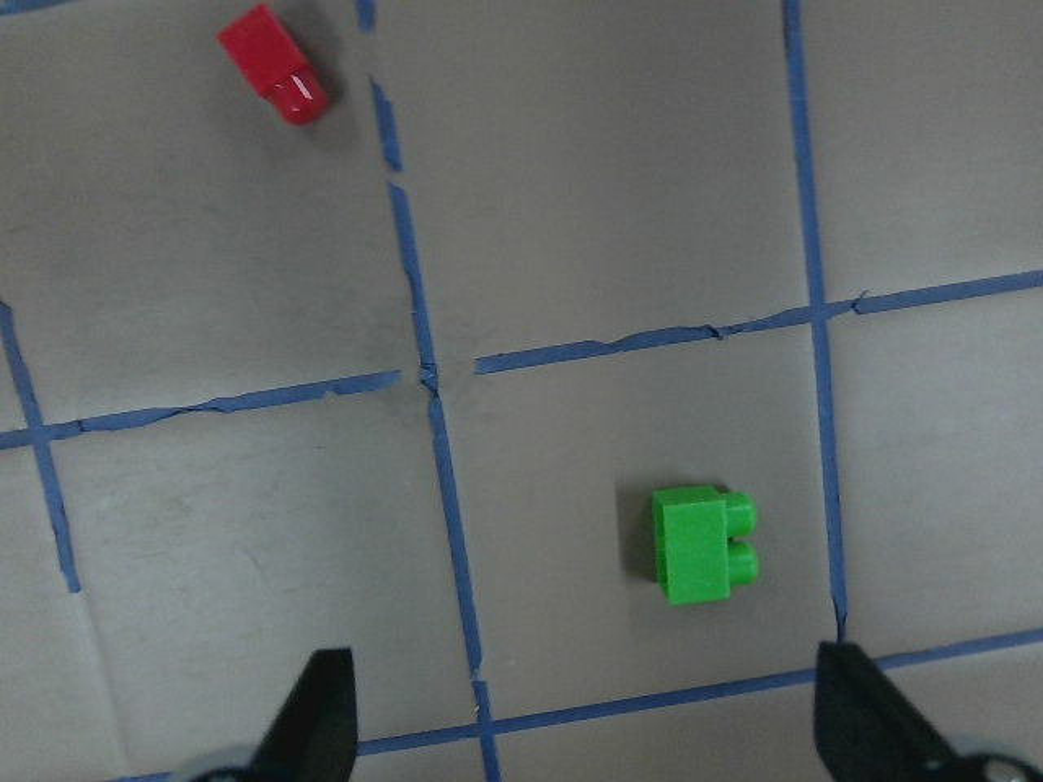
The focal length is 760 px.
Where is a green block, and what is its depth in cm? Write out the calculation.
Position in the image: (701, 520)
Edges: (703, 486), (709, 599)
Size in pixels = √((709 - 703)² + (599 - 486)²) = 113 px
Actual size ≈ 6.8 cm
Distance from the camera = focal length · actual size / size in pixels = 760 · 6.8 / 113 = 45.7 cm
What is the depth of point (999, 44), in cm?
43.6
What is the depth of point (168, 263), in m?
0.441
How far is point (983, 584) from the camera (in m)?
0.498
